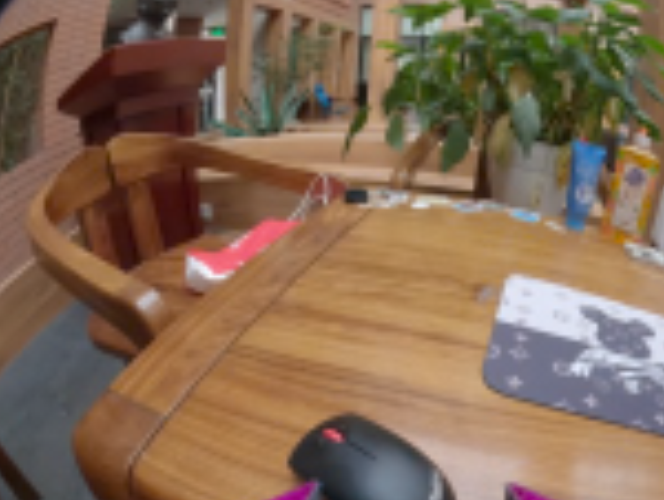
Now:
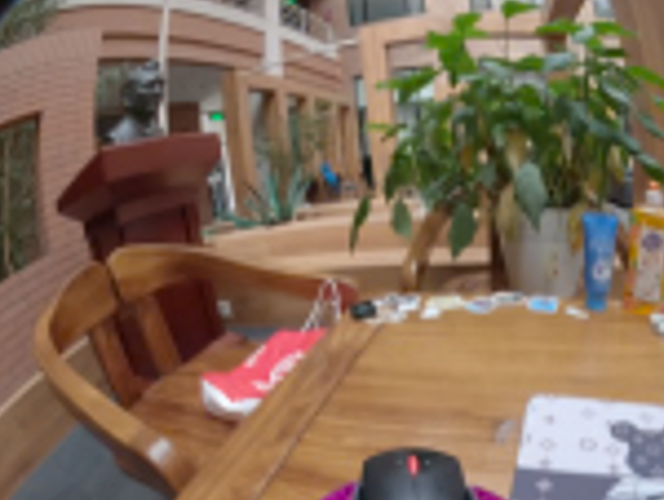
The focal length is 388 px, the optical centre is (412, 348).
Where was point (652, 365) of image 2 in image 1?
[623, 276]
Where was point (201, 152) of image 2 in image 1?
[206, 56]
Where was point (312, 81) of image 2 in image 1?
[319, 5]
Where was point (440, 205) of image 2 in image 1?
[435, 125]
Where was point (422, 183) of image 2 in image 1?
[422, 101]
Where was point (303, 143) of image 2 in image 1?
[300, 63]
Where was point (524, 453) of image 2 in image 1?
[502, 311]
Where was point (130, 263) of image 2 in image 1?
[128, 148]
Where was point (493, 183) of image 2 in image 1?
[491, 110]
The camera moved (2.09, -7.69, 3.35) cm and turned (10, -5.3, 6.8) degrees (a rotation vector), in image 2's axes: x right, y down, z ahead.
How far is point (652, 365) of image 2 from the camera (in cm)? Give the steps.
Same point in image 1: (623, 276)
Lens distortion: too large to triangulate
Depth ≈ 43.4 cm
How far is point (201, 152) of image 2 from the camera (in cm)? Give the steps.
Same point in image 1: (206, 56)
Lens distortion: too large to triangulate
Depth ≈ 132.6 cm
